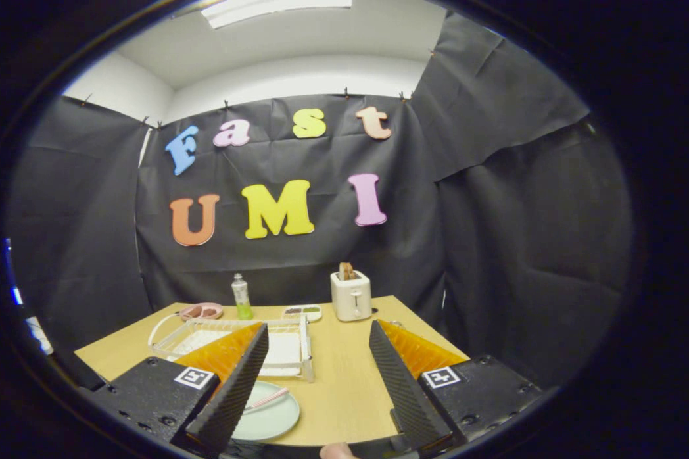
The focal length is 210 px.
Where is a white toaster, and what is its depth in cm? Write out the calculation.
Position in the image: (352, 295)
Edges: (331, 297), (370, 294)
Size in pixels = √((370 - 331)² + (297 - 294)²) = 39 px
Actual size ≈ 13.8 cm
Depth = focal length · actual size / size in pixels = 210 · 13.8 / 39 = 74.3 cm
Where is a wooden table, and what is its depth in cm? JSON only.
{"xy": [348, 388], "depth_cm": 33.0}
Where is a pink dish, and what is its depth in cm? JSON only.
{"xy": [202, 311], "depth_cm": 82.7}
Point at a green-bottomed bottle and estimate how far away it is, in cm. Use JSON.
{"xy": [242, 296], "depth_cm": 77.3}
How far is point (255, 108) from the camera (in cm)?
102.6
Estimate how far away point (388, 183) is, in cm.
104.3
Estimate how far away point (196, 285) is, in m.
1.008
